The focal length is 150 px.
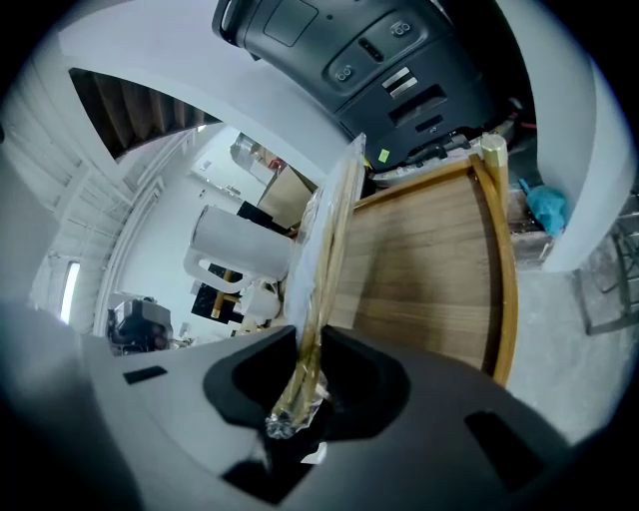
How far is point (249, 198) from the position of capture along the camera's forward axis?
2978mm

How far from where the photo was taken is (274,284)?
42.5 cm

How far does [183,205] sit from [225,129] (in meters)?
1.996

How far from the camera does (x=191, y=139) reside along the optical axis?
2.036 metres

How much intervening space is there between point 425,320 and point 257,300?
12.57 inches

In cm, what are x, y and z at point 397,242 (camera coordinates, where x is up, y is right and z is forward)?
(1.6, 10.8, 17.6)

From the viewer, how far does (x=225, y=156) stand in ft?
8.701

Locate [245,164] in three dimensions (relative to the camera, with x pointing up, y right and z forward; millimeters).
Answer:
(1028, -768, 1481)

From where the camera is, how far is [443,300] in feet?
0.359

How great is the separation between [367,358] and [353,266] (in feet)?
0.560

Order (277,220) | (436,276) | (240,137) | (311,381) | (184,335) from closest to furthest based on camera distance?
(311,381) → (436,276) → (277,220) → (240,137) → (184,335)

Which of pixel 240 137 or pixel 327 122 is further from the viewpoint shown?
pixel 240 137

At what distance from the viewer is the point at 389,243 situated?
0.186 metres

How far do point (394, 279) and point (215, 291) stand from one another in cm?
58.6

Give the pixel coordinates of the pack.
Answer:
(326, 240)

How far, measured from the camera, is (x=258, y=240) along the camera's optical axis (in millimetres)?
370

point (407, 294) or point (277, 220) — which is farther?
point (277, 220)

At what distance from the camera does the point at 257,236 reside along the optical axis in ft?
1.215
